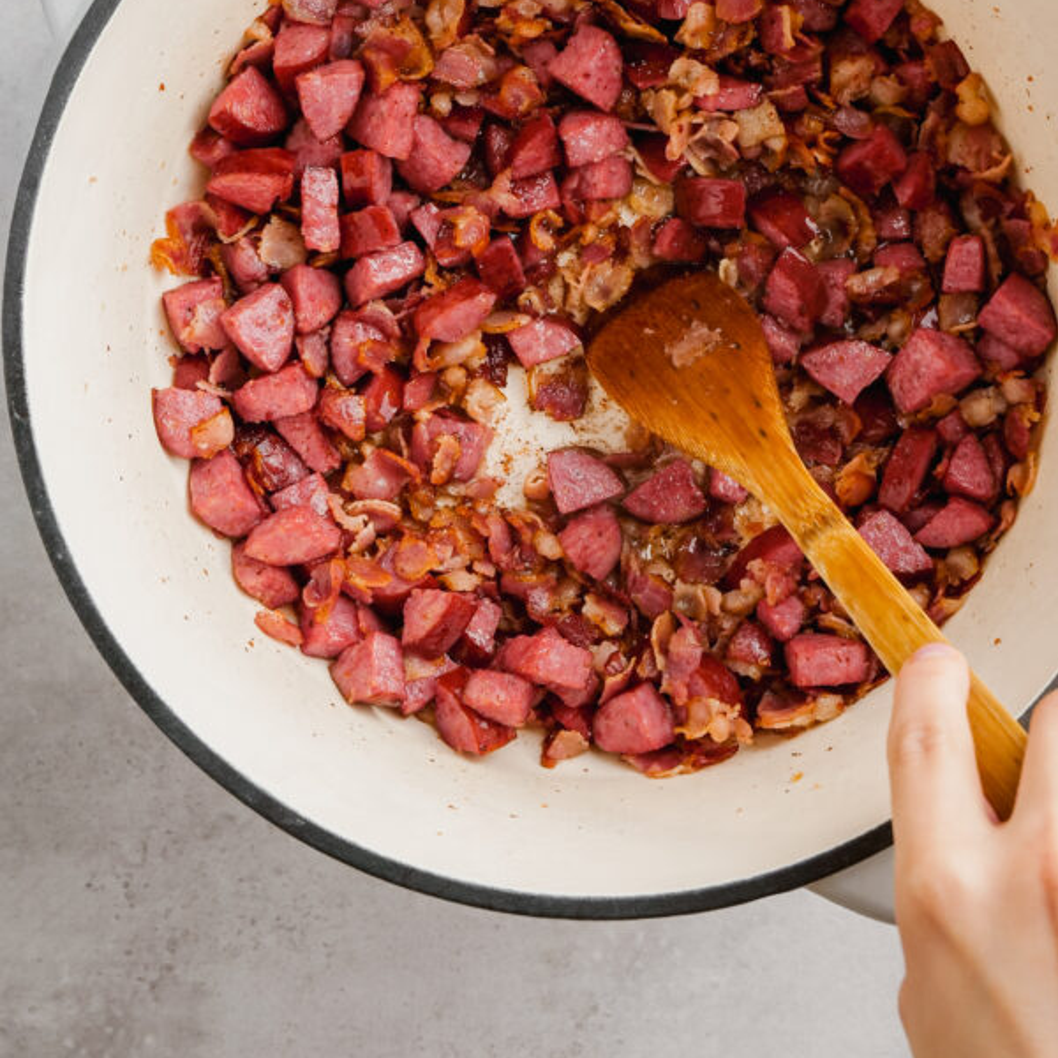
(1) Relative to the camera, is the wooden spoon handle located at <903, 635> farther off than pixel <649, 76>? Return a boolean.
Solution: false
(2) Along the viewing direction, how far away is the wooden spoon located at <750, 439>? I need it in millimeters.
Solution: 533 millimeters
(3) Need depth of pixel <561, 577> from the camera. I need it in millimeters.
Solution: 573 millimeters
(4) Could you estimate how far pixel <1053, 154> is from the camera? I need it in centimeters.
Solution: 53.2 centimeters
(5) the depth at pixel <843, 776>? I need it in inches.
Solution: 20.7 inches
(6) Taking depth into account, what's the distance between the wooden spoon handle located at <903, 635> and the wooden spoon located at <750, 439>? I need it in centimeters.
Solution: 7.9 centimeters
